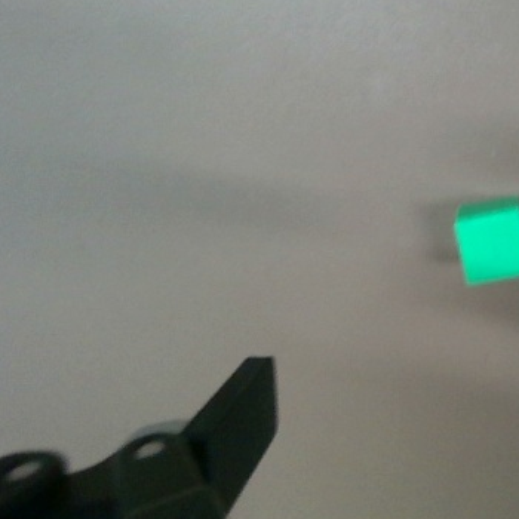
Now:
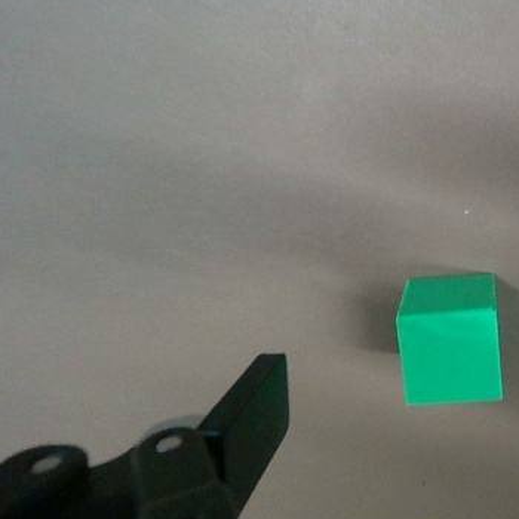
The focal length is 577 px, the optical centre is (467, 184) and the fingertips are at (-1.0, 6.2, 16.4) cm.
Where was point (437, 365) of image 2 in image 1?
[488, 250]
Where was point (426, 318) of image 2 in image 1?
[474, 221]
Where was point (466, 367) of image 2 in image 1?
[507, 250]
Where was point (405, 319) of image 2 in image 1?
[460, 224]
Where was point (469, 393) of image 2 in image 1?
[508, 270]
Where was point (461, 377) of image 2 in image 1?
[505, 258]
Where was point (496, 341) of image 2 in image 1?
out of view
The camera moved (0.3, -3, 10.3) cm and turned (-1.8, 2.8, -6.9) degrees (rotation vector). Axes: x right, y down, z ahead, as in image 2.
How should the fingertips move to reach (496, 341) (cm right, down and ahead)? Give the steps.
Match in image 1: out of view, so can't triangulate
Depth ≈ 18.4 cm
Right of the camera = (x - centre x) * depth / focal length = (496 - 467) * 18.4 / 577 = 0.9 cm
Down from the camera = (y - centre y) * depth / focal length = (341 - 184) * 18.4 / 577 = 5.0 cm
From the fingertips = (right, down, depth) - fingertips = (0.9, 5.0, 18.4) - (-1.0, 6.2, 16.4) = (1.9, -1.2, 2.0) cm
Is that point where the fingertips would close? no
